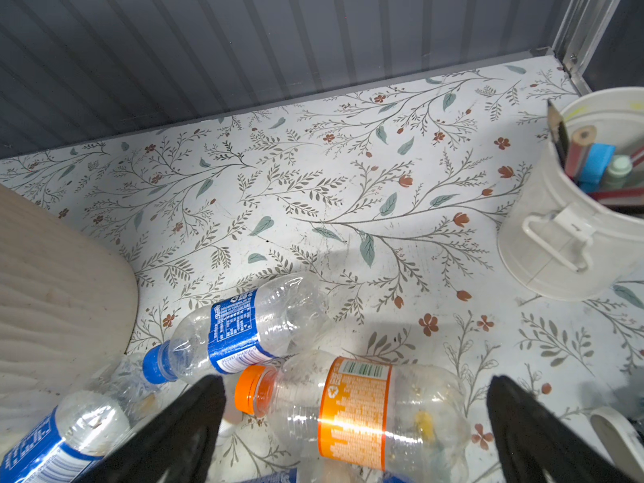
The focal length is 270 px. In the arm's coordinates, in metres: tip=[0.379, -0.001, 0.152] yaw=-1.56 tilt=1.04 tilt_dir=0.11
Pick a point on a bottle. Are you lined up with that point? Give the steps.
Bottle: pixel (270, 323)
Spot straight below the gripper: (377, 401)
Error right in the image ≈ -0.076 m
Error up in the image ≈ 0.049 m
Image right, in the arm's axes = (cos(yaw), sin(yaw)) = (cos(-1.56), sin(-1.56)) = (0.011, -1.000)
Image up, in the arm's axes = (-sin(yaw), cos(yaw)) = (1.000, 0.011)
Move = error right × image right + error up × image up = -0.076 × (0.011, -1.000) + 0.049 × (1.000, 0.011) = (0.048, 0.077) m
New position = tip + move = (0.379, -0.001) + (0.048, 0.077) = (0.427, 0.076) m
Length of the move = √(0.048² + 0.077²) = 0.091 m
Lined up (within 0.02 m)? 0.091 ≥ 0.02, so no
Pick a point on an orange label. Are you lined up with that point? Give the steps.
Orange label: pixel (353, 408)
Spot straight below the gripper: (377, 401)
Error right in the image ≈ -0.014 m
Error up in the image ≈ -0.003 m
Image right, in the arm's axes = (cos(yaw), sin(yaw)) = (cos(-1.56), sin(-1.56)) = (0.011, -1.000)
Image up, in the arm's axes = (-sin(yaw), cos(yaw)) = (1.000, 0.011)
Move = error right × image right + error up × image up = -0.014 × (0.011, -1.000) + (-0.003) × (1.000, 0.011) = (-0.003, 0.014) m
New position = tip + move = (0.379, -0.001) + (-0.003, 0.014) = (0.376, 0.013) m
Length of the move = √((-0.003)² + 0.014²) = 0.014 m
Lined up (within 0.02 m)? 0.014 < 0.02, so yes
